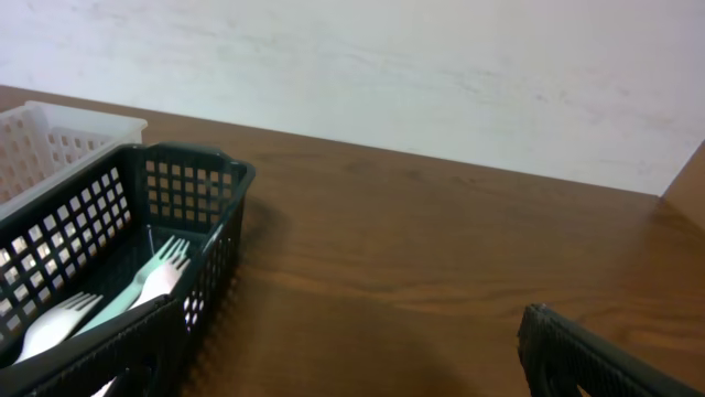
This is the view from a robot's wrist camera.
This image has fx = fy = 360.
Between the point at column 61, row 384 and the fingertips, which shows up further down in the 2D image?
The point at column 61, row 384.

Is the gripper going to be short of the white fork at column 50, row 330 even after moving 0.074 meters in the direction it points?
Yes.

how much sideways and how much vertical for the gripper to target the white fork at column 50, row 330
Left 0.200 meters, down 0.108 meters.

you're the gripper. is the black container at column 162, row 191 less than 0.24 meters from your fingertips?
No.

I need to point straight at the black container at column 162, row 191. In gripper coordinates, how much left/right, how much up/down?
Left 0.178 meters, down 0.064 meters.

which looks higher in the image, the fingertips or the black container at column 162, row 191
The black container at column 162, row 191.

